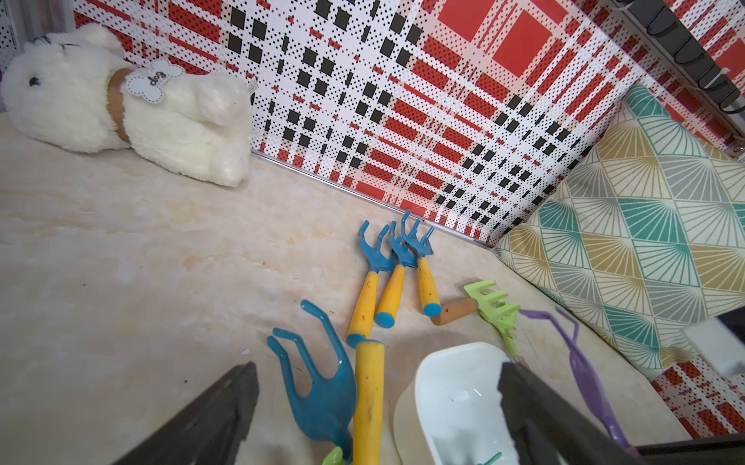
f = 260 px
tool tip to the yellow handle at (389, 305) ... 24 centimetres
